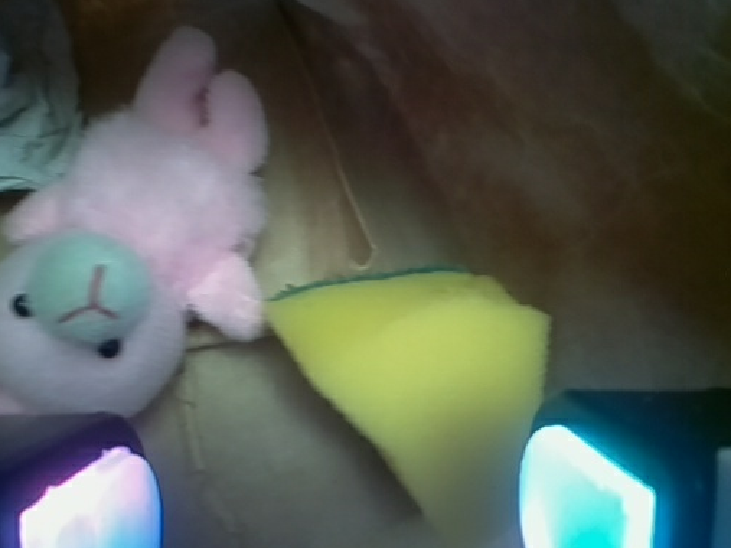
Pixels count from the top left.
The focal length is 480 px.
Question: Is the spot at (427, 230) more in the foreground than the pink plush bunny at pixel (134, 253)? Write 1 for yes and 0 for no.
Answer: 0

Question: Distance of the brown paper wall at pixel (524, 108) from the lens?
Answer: Close to 9.9 centimeters.

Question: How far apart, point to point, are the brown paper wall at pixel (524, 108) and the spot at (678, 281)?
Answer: Approximately 4.5 centimeters.

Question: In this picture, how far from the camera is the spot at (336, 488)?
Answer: The camera is 11.2 centimeters from the spot at (336, 488).

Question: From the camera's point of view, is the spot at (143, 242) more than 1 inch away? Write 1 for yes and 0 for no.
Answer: 1

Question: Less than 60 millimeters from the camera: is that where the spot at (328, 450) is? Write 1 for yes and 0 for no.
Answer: 0

